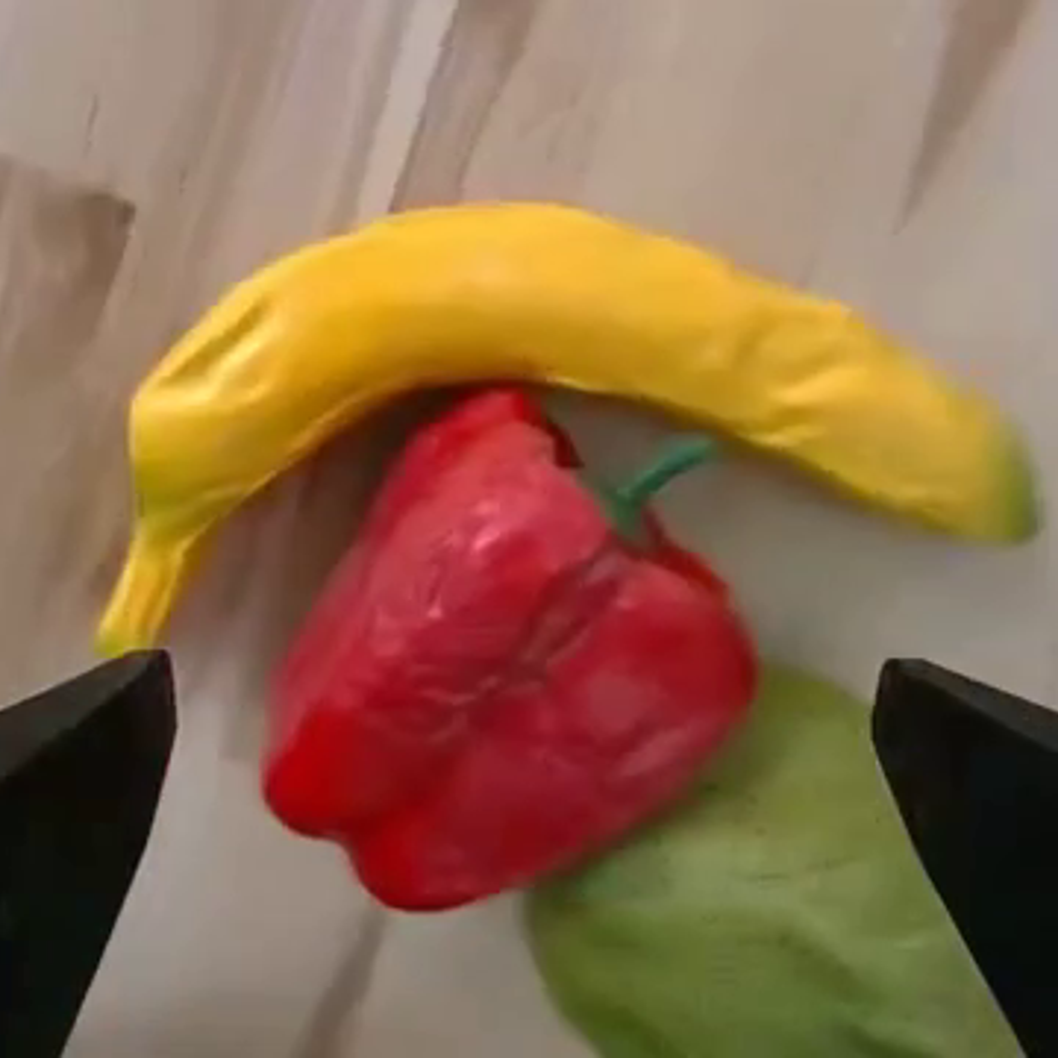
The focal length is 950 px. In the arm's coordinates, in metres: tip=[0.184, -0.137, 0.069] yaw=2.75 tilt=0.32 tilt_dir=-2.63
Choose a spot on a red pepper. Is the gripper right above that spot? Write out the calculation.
Red pepper: at (498, 677)
Going straight down, the gripper lands at: (477, 636)
Offset right in the picture ≈ 0.004 m
Offset up in the picture ≈ -0.007 m
Picture right, in the arm's axes = (cos(yaw), sin(yaw)) = (cos(2.75), sin(2.75)) = (-0.924, 0.382)
Picture up, in the arm's axes = (-sin(yaw), cos(yaw)) = (-0.382, -0.924)
Move = offset right × picture right + offset up × picture up = 0.004 × (-0.924, 0.382) + (-0.007) × (-0.382, -0.924) = (-0.001, 0.008) m
Target = tip + move = (0.184, -0.137) + (-0.001, 0.008) = (0.183, -0.129) m
Distance to move = √((-0.001)² + 0.008²) = 0.008 m
Lined up (within 0.02 m)? 0.008 < 0.02, so yes
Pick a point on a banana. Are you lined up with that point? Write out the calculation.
Banana: at (574, 336)
Going straight down, the gripper lands at: (477, 636)
Offset right in the picture ≈ 0.021 m
Offset up in the picture ≈ 0.048 m
Picture right, in the arm's axes = (cos(yaw), sin(yaw)) = (cos(2.75), sin(2.75)) = (-0.924, 0.382)
Picture up, in the arm's axes = (-sin(yaw), cos(yaw)) = (-0.382, -0.924)
Move = offset right × picture right + offset up × picture up = 0.021 × (-0.924, 0.382) + 0.048 × (-0.382, -0.924) = (-0.038, -0.036) m
Target = tip + move = (0.184, -0.137) + (-0.038, -0.036) = (0.146, -0.173) m
Distance to move = √((-0.038)² + (-0.036)²) = 0.052 m
Lined up (within 0.02 m)? 0.052 ≥ 0.02, so no
